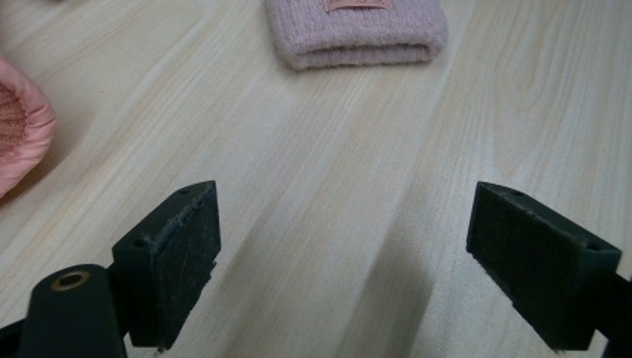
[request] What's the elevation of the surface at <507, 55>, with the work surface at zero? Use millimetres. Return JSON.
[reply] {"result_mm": 0}
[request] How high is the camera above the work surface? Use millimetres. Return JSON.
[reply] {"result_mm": 118}
